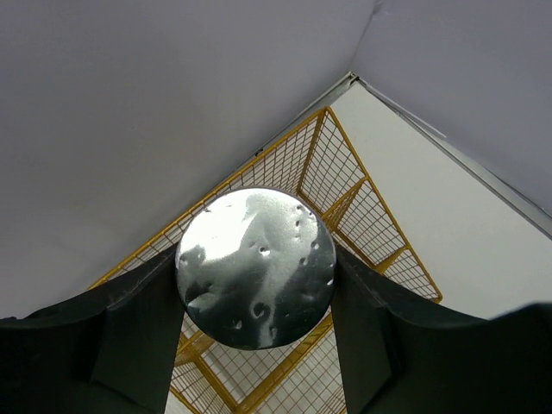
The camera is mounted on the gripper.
> Check whether the distance from the camera to point (x=223, y=197) exceeds 5 centimetres. Reply YES or NO.
YES.
> Check whether the distance from the camera to point (x=304, y=33) exceeds 60 centimetres. Reply YES or NO.
NO.
> Check whether the distance from the camera to point (x=523, y=77) exceeds 80 centimetres. Reply YES or NO.
NO.
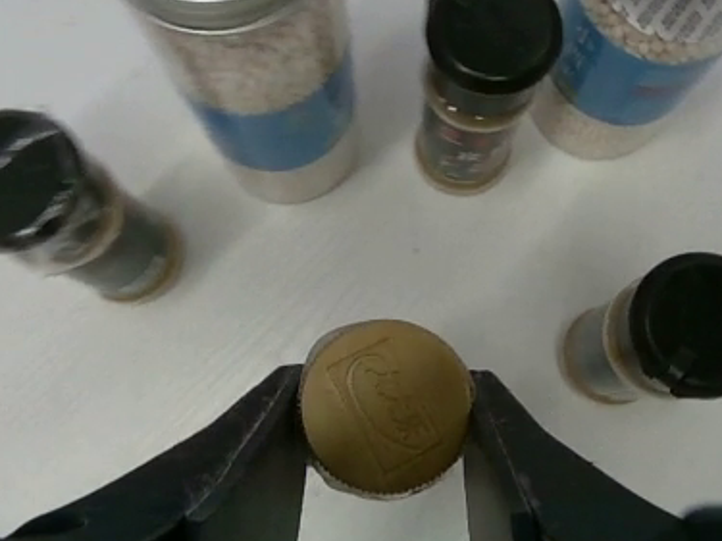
> Check whether the distance from the camera to point (x=295, y=45) exceeds 30 centimetres. Reply YES or NO.
NO.
> Check whether the distance from the camera to point (x=501, y=447) exceeds 20 centimetres. Reply YES or NO.
NO.
> Check whether the distance from the camera to point (x=249, y=0) exceeds 30 centimetres. Reply YES or NO.
NO.
